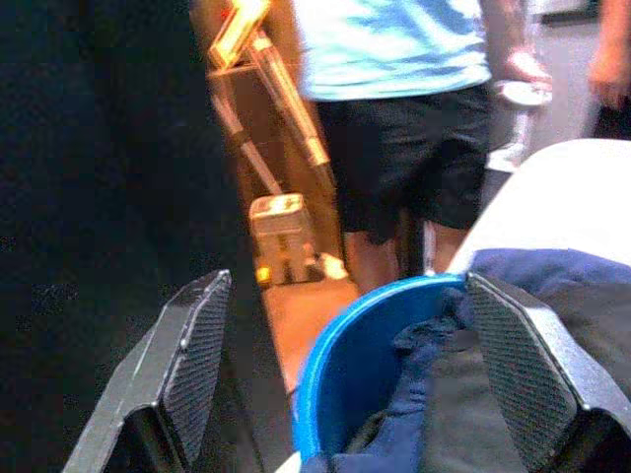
| the clothes @ column 595, row 323 camera range | 31.5 centimeters |
| depth at the surface at column 548, row 286 | 36.5 centimeters |
| the surface at column 165, row 324–the clothes @ column 595, row 323 distance | 34.7 centimeters |
| closest between the surface at column 165, row 324 and the surface at column 579, row 303 | the surface at column 165, row 324 |
| the surface at column 579, row 350 depth from viewpoint | 7.7 centimeters |
